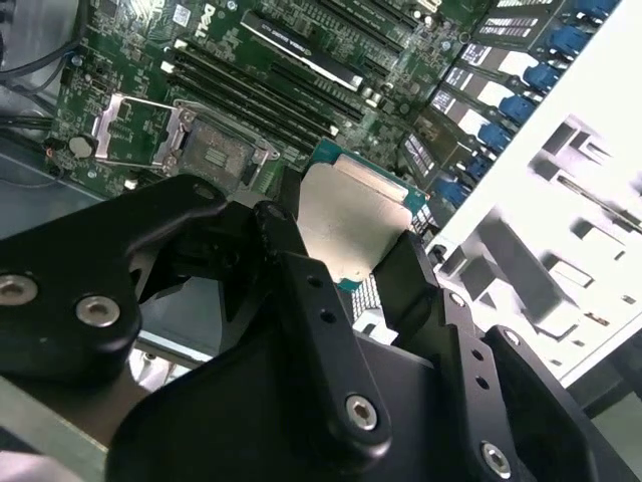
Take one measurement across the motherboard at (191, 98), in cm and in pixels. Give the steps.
Real size ≈ 32.5 cm
Edge pixels: (59, 98), (428, 98)
Size in the image = 428 - 59 = 369 px
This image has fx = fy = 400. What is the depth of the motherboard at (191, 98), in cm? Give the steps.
Distance = focal length * real size / size in the image = 400 * 32.5 / 369 = 35.2 cm
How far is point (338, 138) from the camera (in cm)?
36.2
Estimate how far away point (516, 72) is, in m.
0.239
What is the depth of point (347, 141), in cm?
36.4
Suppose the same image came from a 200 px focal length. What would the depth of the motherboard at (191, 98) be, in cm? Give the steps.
Distance = focal length * real size / size in the image = 200 * 32.5 / 369 = 17.6 cm
